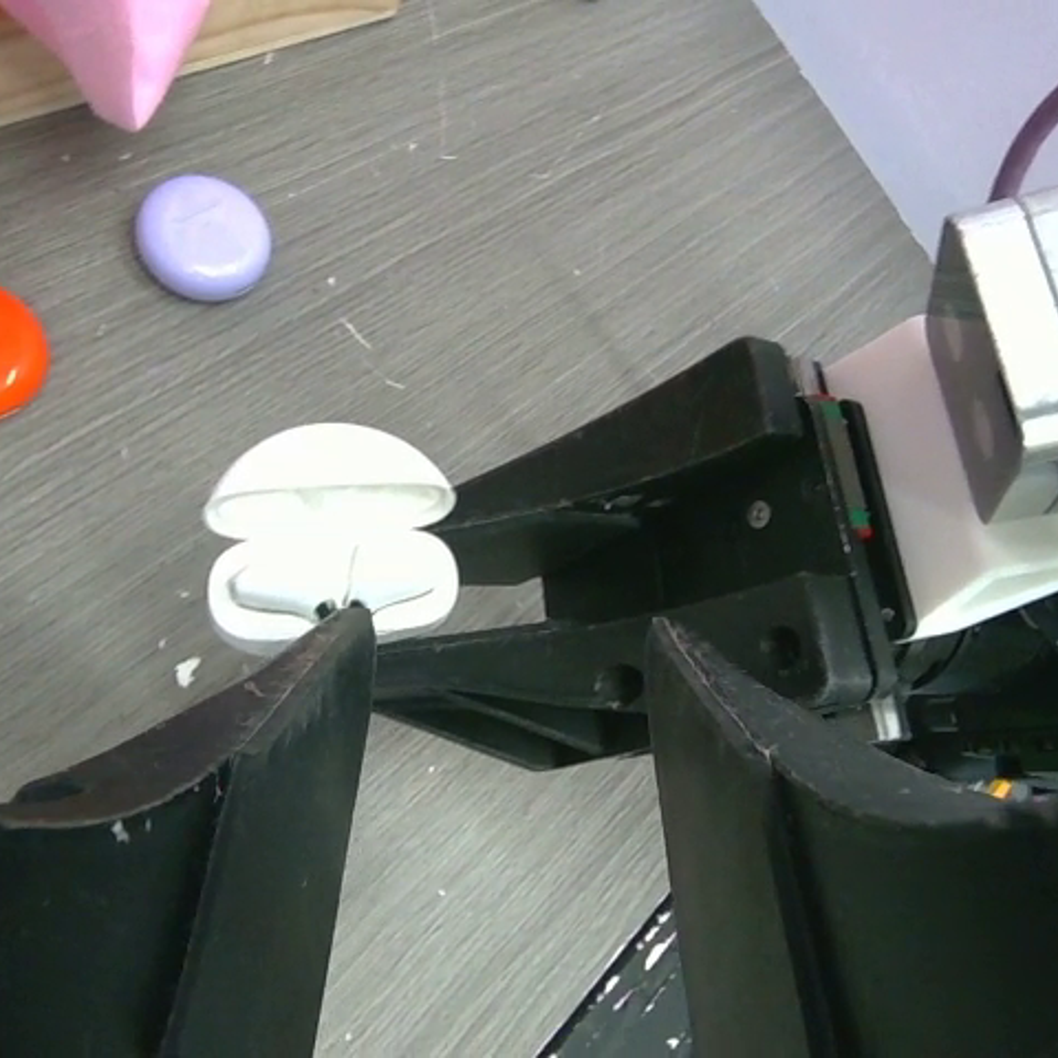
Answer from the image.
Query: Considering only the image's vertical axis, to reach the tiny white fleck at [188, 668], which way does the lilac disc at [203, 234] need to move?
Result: down
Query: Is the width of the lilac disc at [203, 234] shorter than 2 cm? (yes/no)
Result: no
